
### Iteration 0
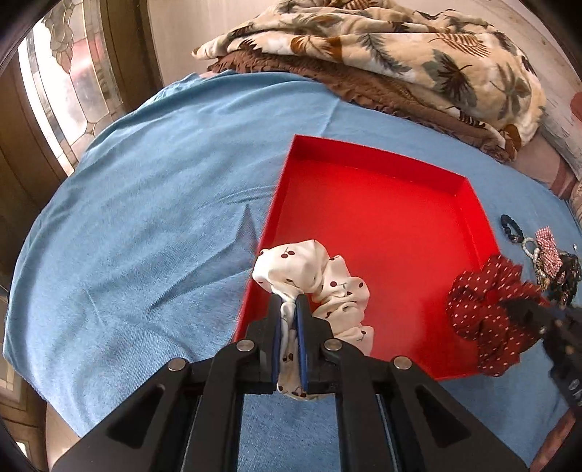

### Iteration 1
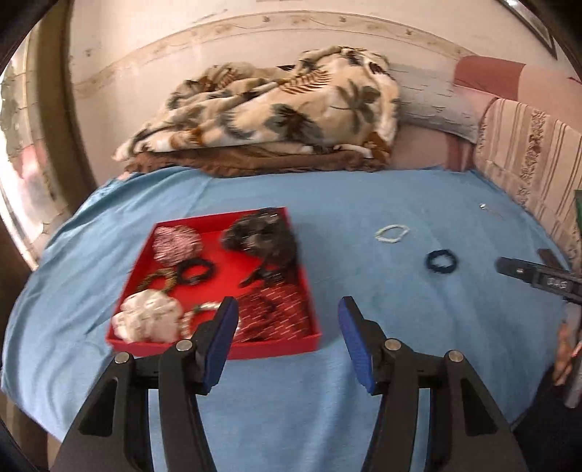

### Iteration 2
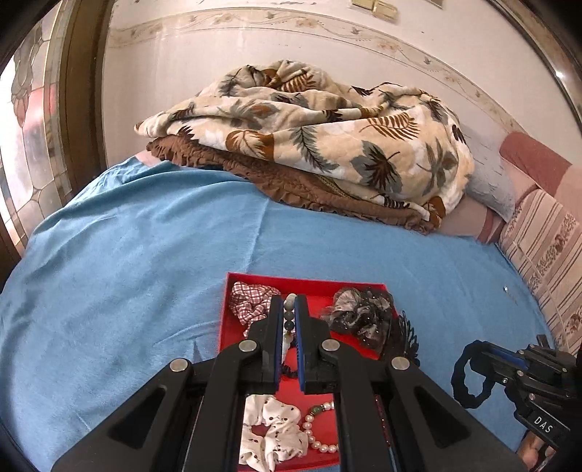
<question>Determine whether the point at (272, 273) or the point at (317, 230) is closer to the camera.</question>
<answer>The point at (272, 273).</answer>
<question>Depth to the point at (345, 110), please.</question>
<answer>48.4 cm.</answer>
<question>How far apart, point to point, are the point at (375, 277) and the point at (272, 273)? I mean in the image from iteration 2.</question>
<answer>18.9 cm.</answer>
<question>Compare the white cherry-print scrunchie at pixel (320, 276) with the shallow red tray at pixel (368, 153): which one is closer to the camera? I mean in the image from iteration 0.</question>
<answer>The white cherry-print scrunchie.</answer>
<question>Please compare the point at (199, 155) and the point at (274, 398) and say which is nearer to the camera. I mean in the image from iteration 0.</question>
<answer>The point at (274, 398).</answer>
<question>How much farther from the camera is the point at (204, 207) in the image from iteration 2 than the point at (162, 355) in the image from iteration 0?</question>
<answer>30.3 cm.</answer>
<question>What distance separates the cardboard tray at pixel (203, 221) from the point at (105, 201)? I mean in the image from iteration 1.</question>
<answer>41.6 cm.</answer>
